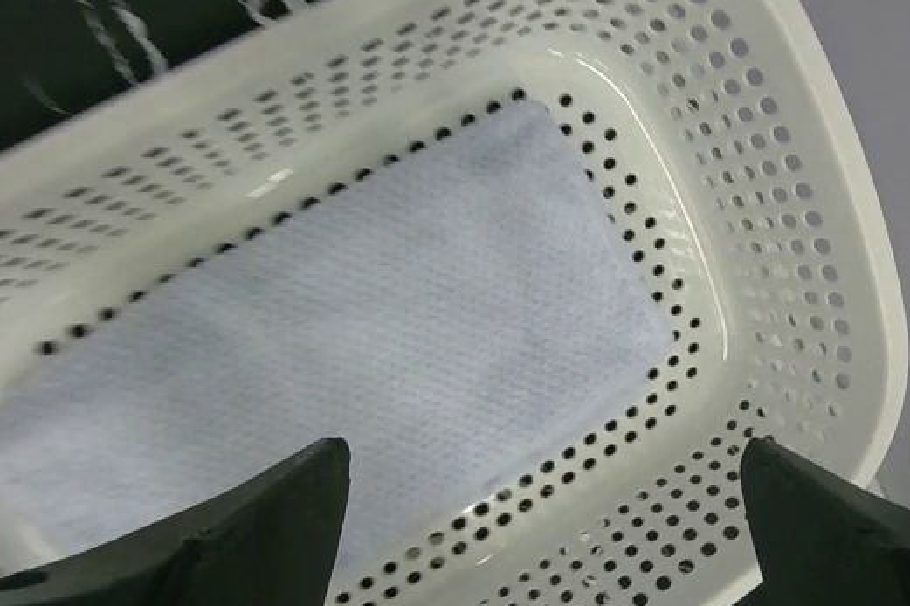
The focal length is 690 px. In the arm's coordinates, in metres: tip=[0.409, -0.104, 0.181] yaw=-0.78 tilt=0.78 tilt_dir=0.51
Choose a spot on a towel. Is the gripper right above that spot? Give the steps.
Towel: pixel (453, 316)
Going straight down, the gripper lands at: (454, 370)
Error right in the image ~ 0.000 m
Error up in the image ~ 0.023 m
Image right, in the arm's axes = (cos(yaw), sin(yaw)) = (cos(-0.78), sin(-0.78)) = (0.711, -0.703)
Image up, in the arm's axes = (-sin(yaw), cos(yaw)) = (0.703, 0.711)
Move = error right * image right + error up * image up = 0.000 * (0.711, -0.703) + 0.023 * (0.703, 0.711) = (0.016, 0.016) m
New position = tip + move = (0.409, -0.104) + (0.016, 0.016) = (0.425, -0.088) m
Distance to move = sqrt(0.016**2 + 0.016**2) = 0.023 m
Lined up (within 0.02 m)? 0.023 >= 0.02, so no
